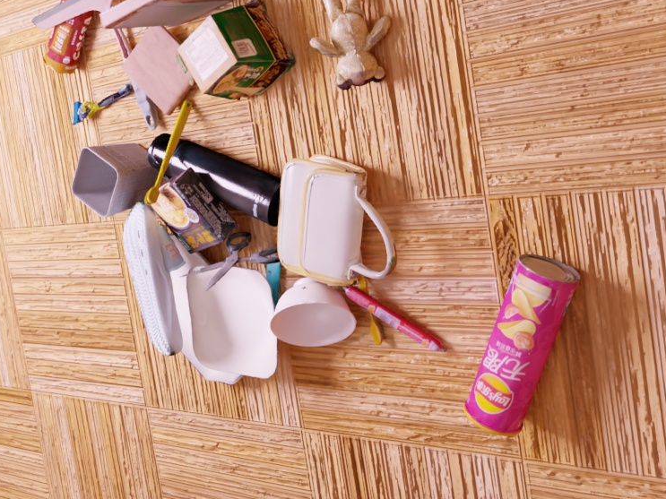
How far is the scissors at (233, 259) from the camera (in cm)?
117.2
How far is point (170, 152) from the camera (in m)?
1.218
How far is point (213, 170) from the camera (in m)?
1.195
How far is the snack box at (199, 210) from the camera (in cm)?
123.1
